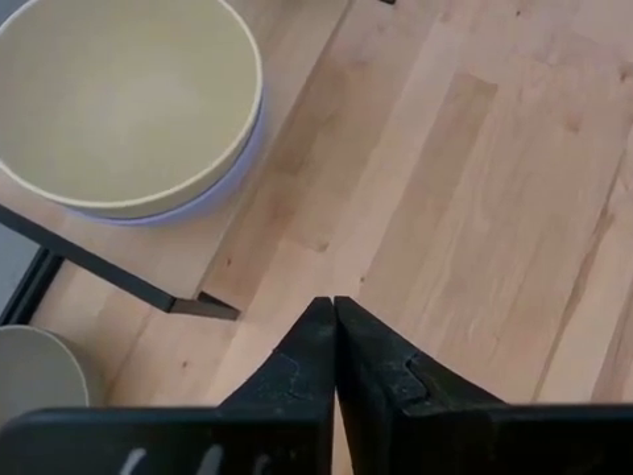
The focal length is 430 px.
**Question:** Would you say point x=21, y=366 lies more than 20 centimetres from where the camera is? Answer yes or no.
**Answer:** Yes

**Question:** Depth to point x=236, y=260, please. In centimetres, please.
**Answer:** 44.6

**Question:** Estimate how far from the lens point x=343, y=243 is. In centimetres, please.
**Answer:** 44.5

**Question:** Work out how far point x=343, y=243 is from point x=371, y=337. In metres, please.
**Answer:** 0.365

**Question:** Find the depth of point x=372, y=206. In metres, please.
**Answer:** 0.452

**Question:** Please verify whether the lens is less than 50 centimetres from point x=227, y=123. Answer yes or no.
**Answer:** Yes

